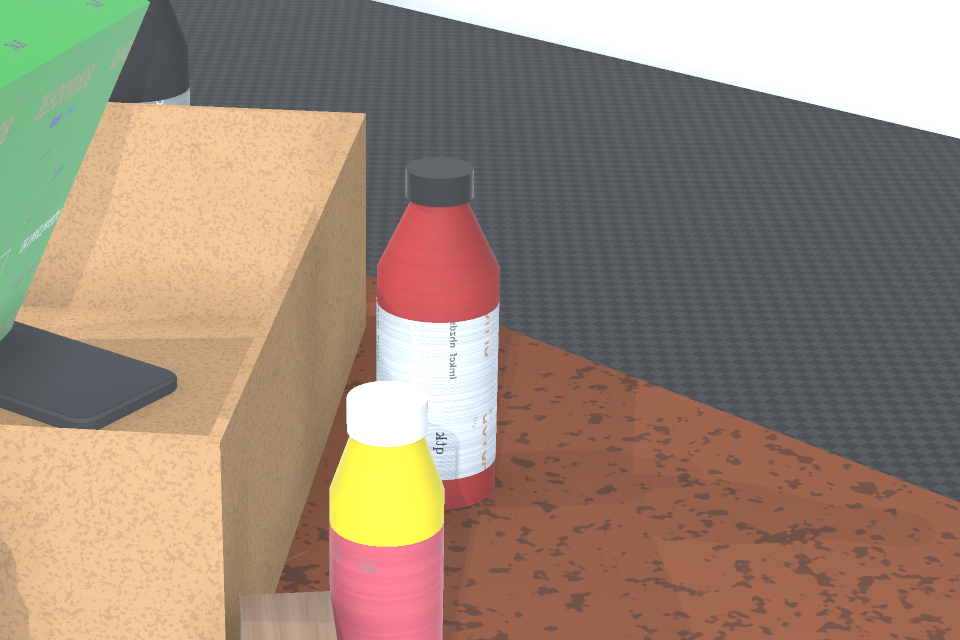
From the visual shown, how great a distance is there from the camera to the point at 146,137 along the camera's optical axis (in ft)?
3.84

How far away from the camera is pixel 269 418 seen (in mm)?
898

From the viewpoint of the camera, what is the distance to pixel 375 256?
11.941ft

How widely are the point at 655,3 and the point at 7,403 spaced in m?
3.70

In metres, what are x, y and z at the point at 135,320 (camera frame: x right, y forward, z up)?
(-0.186, 1.198, 0.000)

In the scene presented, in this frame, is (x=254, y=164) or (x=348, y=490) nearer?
(x=348, y=490)

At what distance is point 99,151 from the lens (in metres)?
1.18

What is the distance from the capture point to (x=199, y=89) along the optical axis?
14.756 feet

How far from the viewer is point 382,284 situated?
980 millimetres

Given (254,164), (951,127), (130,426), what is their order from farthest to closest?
1. (951,127)
2. (254,164)
3. (130,426)

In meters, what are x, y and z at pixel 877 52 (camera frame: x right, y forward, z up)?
(0.781, 4.356, 0.526)

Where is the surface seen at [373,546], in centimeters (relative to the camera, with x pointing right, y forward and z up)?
(-3.9, 81.7, -8.3)

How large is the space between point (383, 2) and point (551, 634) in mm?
4360

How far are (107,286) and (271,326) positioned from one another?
33.6cm

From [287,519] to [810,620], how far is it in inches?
8.94

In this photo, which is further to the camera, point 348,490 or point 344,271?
point 344,271

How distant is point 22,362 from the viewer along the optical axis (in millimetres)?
1123

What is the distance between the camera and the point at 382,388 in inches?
32.48

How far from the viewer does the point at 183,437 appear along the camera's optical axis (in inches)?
31.28

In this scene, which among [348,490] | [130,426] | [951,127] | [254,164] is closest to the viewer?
[348,490]

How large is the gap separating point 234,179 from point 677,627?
0.39m

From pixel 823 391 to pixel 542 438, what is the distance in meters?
2.15
